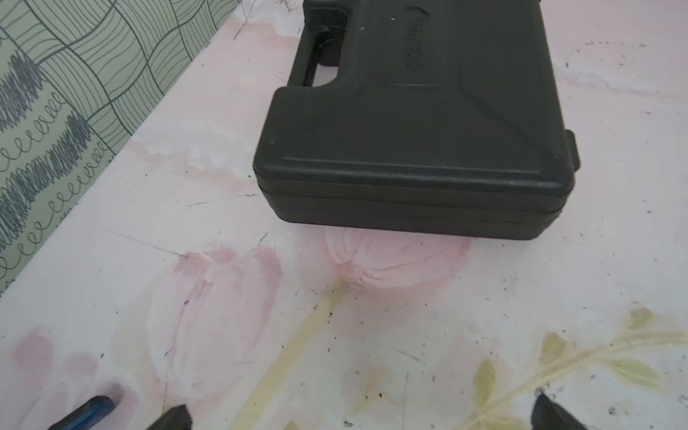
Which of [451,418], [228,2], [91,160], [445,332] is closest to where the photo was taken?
[451,418]

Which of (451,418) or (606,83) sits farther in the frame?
(606,83)

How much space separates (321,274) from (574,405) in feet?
0.535

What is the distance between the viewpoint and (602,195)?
243mm

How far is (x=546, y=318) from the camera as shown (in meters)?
0.208

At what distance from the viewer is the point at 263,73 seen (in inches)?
13.83

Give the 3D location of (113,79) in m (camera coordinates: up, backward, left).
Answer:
(0.120, -0.355, 0.218)

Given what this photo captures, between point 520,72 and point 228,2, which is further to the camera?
point 228,2

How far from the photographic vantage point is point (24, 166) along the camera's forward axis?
0.300 meters

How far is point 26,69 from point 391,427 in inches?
13.89

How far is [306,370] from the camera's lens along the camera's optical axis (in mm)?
211

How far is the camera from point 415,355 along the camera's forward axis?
0.207 meters

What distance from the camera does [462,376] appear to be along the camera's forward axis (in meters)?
0.198

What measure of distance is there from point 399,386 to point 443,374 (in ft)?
0.086

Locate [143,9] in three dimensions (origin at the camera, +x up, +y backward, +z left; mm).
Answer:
(188, -365, 195)

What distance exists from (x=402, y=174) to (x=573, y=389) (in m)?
0.147

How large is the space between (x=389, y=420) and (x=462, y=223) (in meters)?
0.116

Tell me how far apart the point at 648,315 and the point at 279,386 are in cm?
22.4

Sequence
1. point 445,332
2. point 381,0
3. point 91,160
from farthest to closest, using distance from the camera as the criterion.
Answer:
point 91,160
point 381,0
point 445,332

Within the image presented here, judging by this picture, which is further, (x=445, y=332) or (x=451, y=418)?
(x=445, y=332)

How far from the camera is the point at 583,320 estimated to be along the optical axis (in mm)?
204

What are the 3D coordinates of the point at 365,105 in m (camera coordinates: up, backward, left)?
(0.063, -0.222, -0.014)

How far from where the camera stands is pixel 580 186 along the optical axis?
0.818 feet
